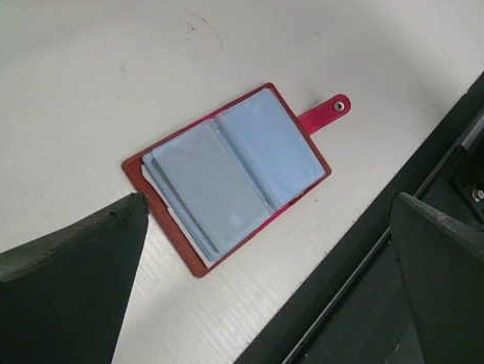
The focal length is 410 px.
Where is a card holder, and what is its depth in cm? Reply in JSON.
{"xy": [219, 179], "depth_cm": 32.1}
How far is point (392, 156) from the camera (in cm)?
43.3
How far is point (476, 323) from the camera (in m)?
0.087
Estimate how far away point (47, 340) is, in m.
0.084
